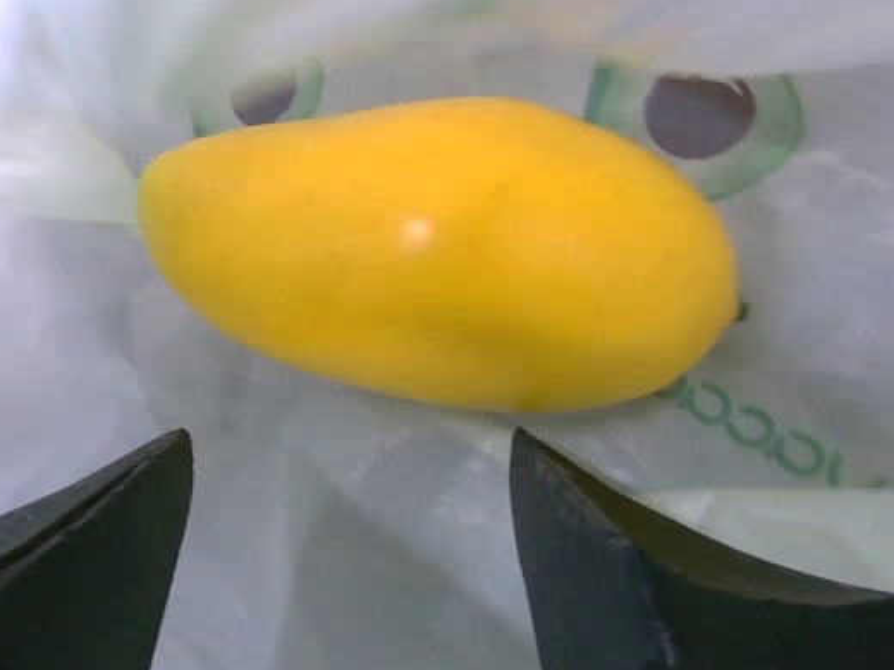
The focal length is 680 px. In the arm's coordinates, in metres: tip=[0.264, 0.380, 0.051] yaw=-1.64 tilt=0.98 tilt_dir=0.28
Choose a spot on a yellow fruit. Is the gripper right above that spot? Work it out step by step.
Yellow fruit: at (561, 277)
Where the gripper would land: (413, 440)
Error right in the picture ≈ 0.050 m
Error up in the picture ≈ 0.034 m
Picture right, in the arm's axes = (cos(yaw), sin(yaw)) = (cos(-1.64), sin(-1.64)) = (-0.069, -0.998)
Picture up, in the arm's axes = (-sin(yaw), cos(yaw)) = (0.998, -0.069)
Move = error right × picture right + error up × picture up = 0.050 × (-0.069, -0.998) + 0.034 × (0.998, -0.069) = (0.030, -0.052) m
Goal = tip + move = (0.264, 0.380) + (0.030, -0.052) = (0.294, 0.328) m
Length of the move = √(0.030² + (-0.052)²) = 0.060 m
Lined up (within 0.02 m)? 0.060 ≥ 0.02, so no
